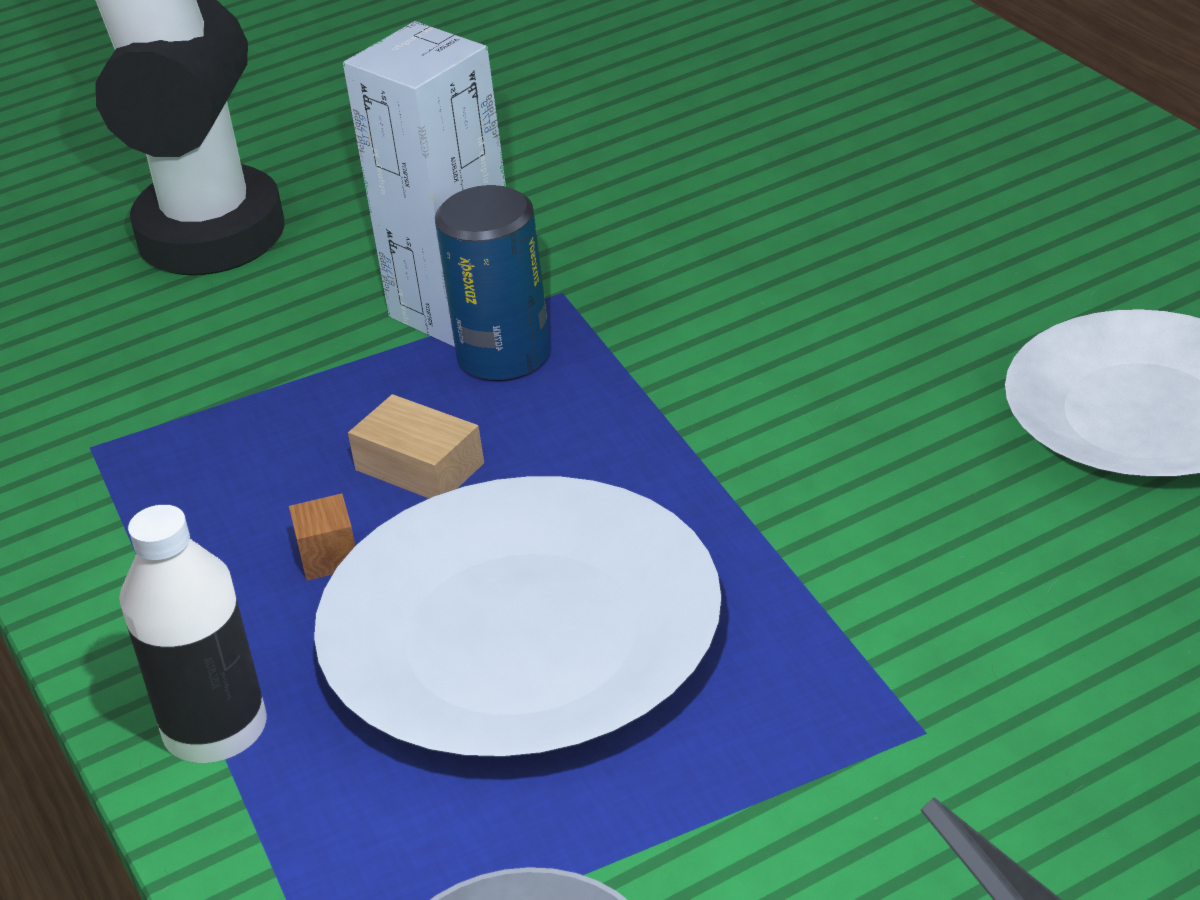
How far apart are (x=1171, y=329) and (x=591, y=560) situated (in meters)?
0.429

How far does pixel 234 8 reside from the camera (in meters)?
1.940

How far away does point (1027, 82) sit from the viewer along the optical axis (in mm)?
1707

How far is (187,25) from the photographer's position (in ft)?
4.917

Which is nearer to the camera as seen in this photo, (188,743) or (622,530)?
(188,743)

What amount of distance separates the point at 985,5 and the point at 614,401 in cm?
199.9

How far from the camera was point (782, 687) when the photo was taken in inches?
47.00

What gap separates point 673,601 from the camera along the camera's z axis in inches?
48.79

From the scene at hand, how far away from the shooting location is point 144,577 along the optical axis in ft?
3.674

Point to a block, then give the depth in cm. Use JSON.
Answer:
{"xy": [416, 447], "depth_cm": 134.6}

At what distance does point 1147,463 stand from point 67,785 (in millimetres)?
1220

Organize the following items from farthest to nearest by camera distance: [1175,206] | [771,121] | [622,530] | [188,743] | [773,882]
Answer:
[771,121] → [1175,206] → [622,530] → [188,743] → [773,882]

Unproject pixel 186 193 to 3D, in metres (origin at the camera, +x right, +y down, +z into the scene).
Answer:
(-0.308, -0.191, 1.567)

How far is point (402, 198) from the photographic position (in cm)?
143.0

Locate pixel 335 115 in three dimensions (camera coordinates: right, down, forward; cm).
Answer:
(-22.2, -28.1, 176.4)

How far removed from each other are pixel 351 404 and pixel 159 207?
10.92 inches

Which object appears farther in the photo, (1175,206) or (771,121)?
(771,121)

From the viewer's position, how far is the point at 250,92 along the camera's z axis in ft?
5.935
